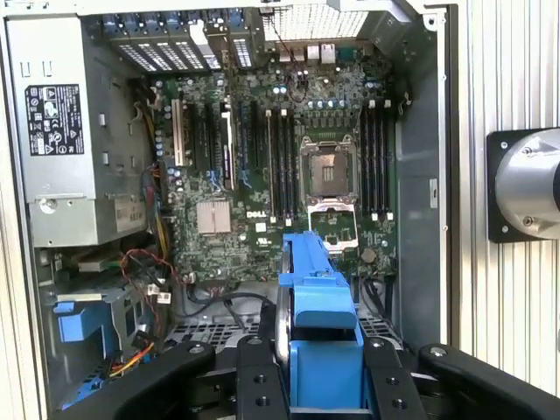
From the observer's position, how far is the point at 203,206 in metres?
0.476

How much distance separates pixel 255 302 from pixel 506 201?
1.265 feet

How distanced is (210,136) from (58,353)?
309 mm

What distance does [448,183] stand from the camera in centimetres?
33.4

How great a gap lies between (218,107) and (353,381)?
42.9cm

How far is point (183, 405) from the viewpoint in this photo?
0.335 ft

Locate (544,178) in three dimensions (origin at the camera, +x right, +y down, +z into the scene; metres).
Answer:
(0.330, -0.046, 0.426)

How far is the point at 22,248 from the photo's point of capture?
333mm

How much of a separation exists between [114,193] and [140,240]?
0.380 ft

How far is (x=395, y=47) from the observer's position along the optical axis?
1.309 feet

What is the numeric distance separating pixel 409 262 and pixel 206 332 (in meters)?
0.290

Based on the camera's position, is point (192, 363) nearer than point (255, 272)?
Yes

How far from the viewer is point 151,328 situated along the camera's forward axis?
0.429 metres

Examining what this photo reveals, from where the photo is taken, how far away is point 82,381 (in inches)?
15.71

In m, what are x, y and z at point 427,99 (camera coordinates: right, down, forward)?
(0.158, -0.123, 0.367)

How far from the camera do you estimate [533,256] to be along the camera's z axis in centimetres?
51.8

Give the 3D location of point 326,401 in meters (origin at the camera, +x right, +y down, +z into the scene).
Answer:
(0.014, 0.056, 0.103)

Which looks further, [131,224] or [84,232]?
[131,224]

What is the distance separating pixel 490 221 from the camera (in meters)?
0.508

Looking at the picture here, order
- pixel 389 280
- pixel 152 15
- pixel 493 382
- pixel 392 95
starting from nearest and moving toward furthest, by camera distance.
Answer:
pixel 493 382, pixel 152 15, pixel 392 95, pixel 389 280

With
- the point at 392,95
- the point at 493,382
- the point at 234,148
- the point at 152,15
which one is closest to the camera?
the point at 493,382

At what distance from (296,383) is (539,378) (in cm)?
61.9

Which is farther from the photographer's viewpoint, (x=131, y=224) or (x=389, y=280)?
(x=389, y=280)
